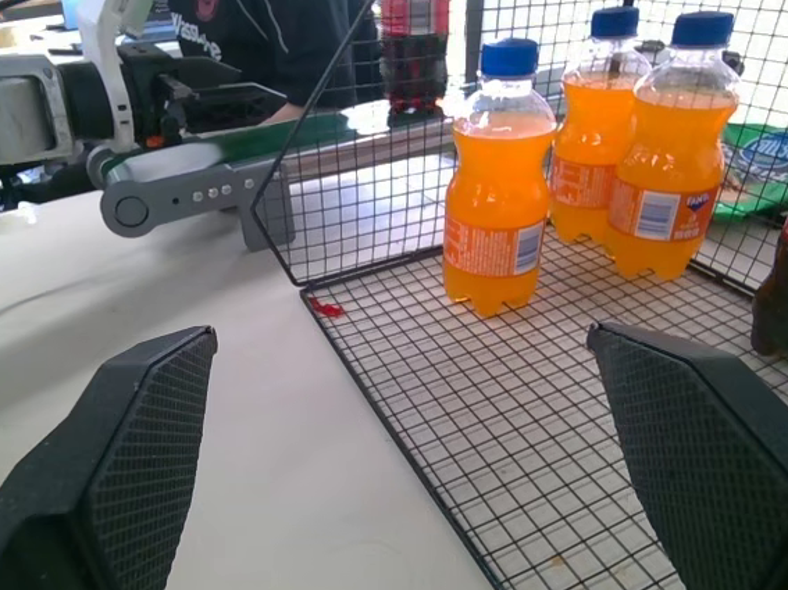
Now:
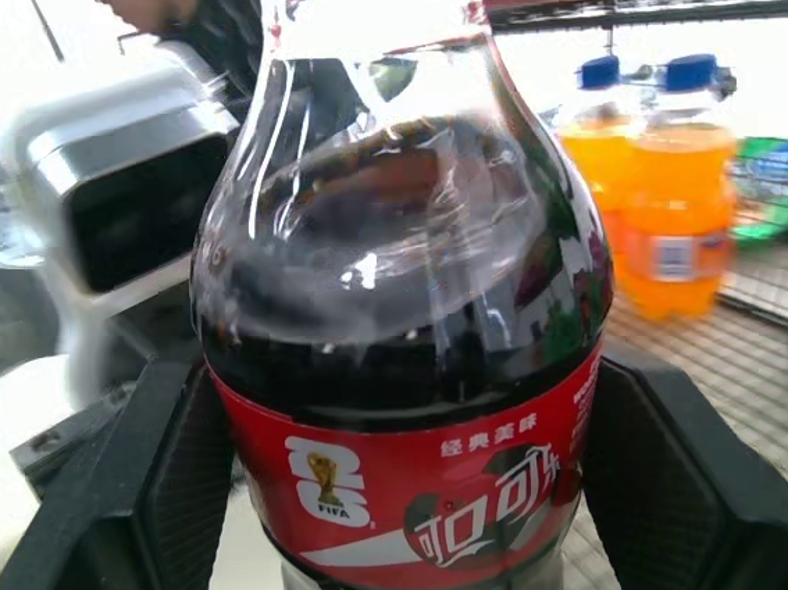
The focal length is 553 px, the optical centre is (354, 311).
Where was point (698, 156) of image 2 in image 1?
[696, 115]
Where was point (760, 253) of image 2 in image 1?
[739, 229]
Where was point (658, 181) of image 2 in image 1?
[654, 137]
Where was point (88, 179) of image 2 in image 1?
out of view
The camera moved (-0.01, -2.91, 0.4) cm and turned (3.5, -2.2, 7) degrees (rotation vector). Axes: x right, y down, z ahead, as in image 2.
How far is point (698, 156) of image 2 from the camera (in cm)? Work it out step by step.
Match in image 1: (696, 115)
Lens distortion: small
Without the rotation = (696, 115) rotated by (-3.5, 2.2, -7) degrees = (693, 107)
Parallax in y = 107 - 156 = -49 px
Pixels from centre = 107 - 311 = -204 px
Depth = (focal length * move down - pixels from centre * move ahead) / parallax = (553 * (-2.91) - (-204) * 0.4) / (-49) = (-1609.23 - (-81.6)) / (-49) = -1527.63 / (-49) = 31.2 cm
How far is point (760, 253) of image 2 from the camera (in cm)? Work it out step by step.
Match in image 1: (739, 229)
Lens distortion: small
Without the rotation = (739, 229) rotated by (-3.5, 2.2, -7) degrees = (756, 213)
Parallax in y = 213 - 253 = -40 px
Pixels from centre = 213 - 311 = -98 px
Depth = (focal length * move down - pixels from centre * move ahead) / parallax = (553 * (-2.91) - (-98) * 0.4) / (-40) = (-1609.23 - (-39.2)) / (-40) = -1570.03 / (-40) = 39.3 cm
